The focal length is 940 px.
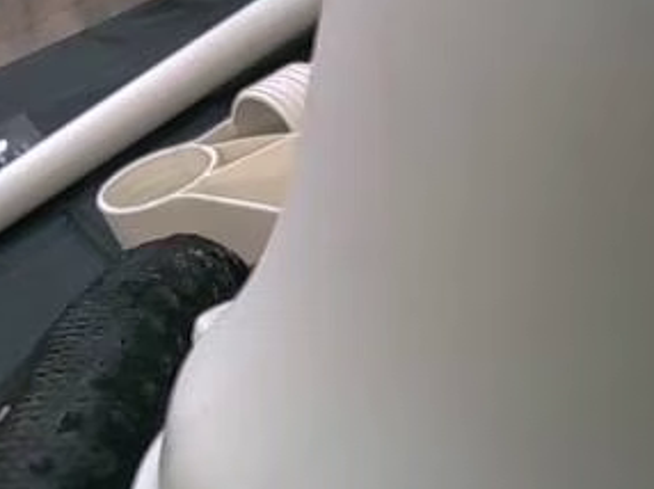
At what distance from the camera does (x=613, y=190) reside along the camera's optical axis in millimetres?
65

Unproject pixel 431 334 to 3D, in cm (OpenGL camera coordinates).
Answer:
(0.8, -0.6, -6.7)

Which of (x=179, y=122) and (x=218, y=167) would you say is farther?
(x=179, y=122)

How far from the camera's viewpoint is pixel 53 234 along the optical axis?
491 millimetres

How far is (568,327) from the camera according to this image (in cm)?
6.5

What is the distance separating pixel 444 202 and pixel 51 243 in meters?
0.44

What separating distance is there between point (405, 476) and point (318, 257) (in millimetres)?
20

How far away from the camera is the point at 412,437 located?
6.6cm

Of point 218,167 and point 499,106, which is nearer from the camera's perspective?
point 499,106

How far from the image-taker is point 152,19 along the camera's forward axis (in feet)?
2.54

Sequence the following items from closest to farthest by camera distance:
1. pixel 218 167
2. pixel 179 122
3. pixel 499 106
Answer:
pixel 499 106
pixel 218 167
pixel 179 122

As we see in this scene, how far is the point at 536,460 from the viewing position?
6.3cm

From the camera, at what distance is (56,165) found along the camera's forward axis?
0.52 m

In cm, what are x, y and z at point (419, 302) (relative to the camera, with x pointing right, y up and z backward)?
(0.7, -0.4, -6.8)

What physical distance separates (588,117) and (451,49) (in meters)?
0.01

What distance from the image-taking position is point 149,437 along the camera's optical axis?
80mm

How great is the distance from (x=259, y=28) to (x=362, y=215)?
0.54 m

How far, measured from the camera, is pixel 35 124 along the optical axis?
63.4 cm

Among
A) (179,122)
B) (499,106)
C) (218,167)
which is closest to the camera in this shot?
(499,106)

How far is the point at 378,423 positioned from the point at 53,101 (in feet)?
2.10

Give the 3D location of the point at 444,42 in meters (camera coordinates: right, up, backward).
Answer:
(0.009, 0.016, -0.073)

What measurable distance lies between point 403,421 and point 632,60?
31 millimetres
